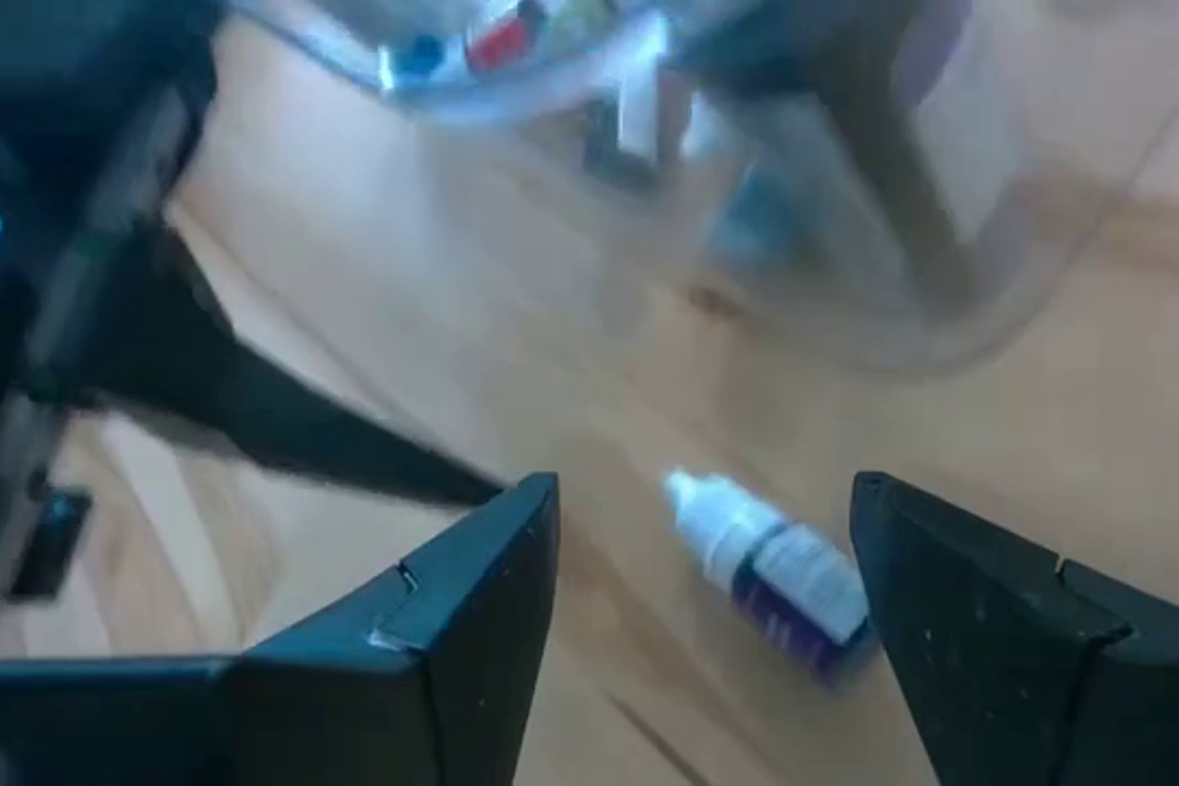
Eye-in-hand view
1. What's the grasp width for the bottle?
Roughly 1.8 centimeters
